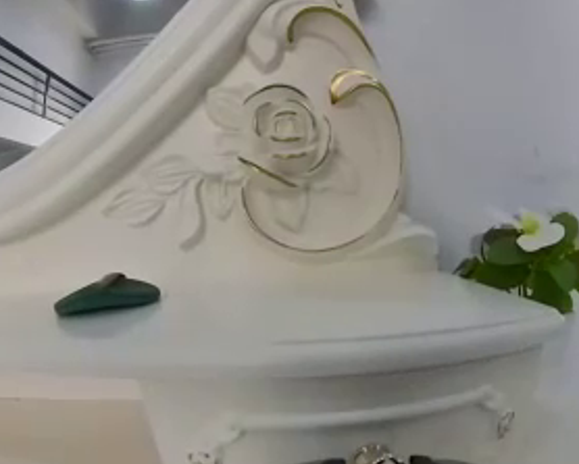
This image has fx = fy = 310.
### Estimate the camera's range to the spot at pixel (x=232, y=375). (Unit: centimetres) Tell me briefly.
The spot at pixel (x=232, y=375) lies at roughly 10.3cm from the camera.

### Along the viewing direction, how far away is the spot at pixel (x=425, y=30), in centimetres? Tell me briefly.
Seen from the camera, the spot at pixel (x=425, y=30) lies at a depth of 26.3cm.

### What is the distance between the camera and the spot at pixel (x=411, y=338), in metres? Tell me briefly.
In camera coordinates, the spot at pixel (x=411, y=338) has a depth of 0.098m.

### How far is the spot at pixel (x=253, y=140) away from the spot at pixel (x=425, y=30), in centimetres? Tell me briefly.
Going straight from the spot at pixel (x=253, y=140) to the spot at pixel (x=425, y=30) covers 20.2cm.

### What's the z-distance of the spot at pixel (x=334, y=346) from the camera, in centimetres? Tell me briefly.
Measured from the camera, the spot at pixel (x=334, y=346) is 10.0cm away.

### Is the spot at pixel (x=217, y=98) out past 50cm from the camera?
no

